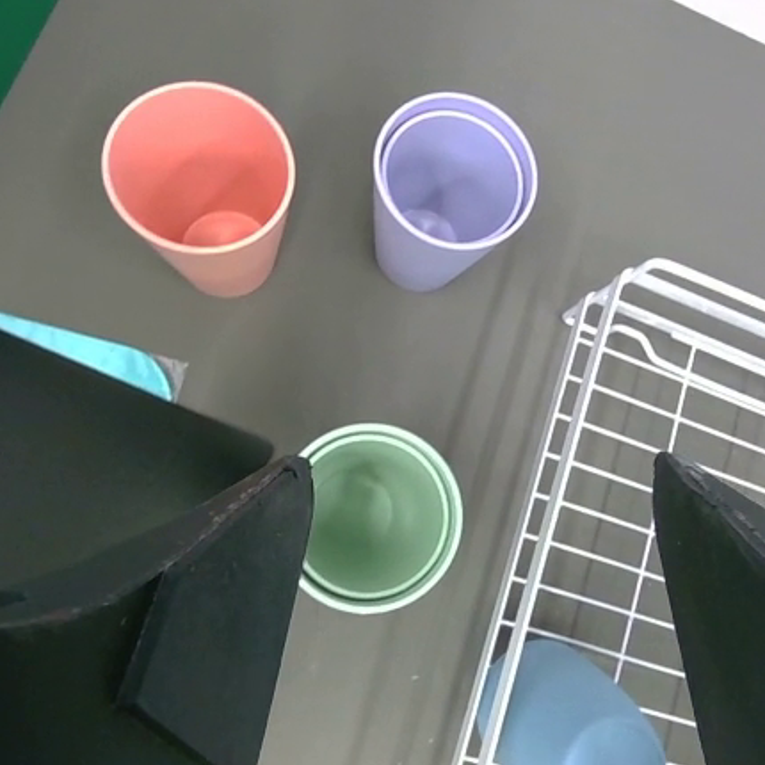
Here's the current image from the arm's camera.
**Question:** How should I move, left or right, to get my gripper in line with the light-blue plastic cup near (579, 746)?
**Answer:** right

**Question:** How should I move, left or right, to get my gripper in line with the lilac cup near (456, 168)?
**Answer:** left

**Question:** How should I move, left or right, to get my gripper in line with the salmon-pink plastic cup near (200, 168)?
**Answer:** left

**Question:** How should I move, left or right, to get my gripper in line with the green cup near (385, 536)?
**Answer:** left

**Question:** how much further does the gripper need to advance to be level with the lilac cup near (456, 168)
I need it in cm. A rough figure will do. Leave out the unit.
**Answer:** 28

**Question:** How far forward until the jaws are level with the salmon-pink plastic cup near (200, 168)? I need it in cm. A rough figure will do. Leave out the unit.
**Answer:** 27

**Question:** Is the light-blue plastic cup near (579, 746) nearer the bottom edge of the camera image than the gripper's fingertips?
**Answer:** yes

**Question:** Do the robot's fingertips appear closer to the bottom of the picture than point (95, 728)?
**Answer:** no

